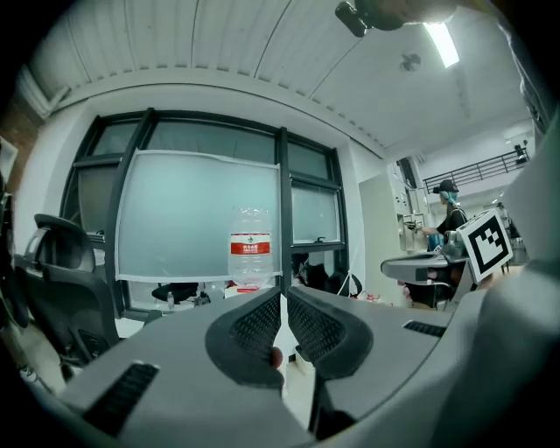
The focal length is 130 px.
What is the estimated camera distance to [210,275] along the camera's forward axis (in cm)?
106.2

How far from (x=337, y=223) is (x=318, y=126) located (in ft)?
4.397

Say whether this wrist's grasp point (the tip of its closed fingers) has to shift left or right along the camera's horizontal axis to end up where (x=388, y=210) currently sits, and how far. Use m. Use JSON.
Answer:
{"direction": "right", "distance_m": 1.151}

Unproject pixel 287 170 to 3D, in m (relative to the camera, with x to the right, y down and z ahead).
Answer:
(0.081, -0.603, 1.431)

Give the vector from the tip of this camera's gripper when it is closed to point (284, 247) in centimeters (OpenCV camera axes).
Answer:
(3.8, 18.4, 119.3)

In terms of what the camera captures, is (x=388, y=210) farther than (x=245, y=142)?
No

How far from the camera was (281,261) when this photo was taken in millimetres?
1299

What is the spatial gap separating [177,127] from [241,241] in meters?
1.664

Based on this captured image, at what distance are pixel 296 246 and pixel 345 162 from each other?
1446mm

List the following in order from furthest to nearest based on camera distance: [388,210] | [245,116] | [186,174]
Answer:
1. [245,116]
2. [388,210]
3. [186,174]

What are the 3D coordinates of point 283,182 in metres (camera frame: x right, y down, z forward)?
(0.040, -0.444, 1.392)

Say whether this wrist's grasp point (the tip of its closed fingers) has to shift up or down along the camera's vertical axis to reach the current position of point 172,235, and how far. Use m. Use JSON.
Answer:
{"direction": "down", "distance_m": 0.055}

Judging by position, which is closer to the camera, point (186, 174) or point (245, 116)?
point (186, 174)

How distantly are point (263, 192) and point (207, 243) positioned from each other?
0.758m

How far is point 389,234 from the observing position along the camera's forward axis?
45.84 inches

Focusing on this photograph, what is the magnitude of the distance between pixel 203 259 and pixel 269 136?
1.678 m

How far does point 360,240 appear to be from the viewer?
1473mm

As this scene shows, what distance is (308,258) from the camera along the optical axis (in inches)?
67.27

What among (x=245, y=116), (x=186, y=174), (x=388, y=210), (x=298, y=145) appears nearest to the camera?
(x=186, y=174)

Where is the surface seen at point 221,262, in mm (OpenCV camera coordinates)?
(-531, 352, 1121)

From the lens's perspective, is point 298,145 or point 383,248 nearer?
point 383,248

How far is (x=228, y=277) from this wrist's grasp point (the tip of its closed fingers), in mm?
1198

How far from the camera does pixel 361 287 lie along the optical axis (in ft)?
3.962

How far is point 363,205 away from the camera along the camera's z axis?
4.861 feet

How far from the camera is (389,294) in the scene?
3.483 feet

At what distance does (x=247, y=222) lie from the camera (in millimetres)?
631

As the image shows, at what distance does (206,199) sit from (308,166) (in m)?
1.373
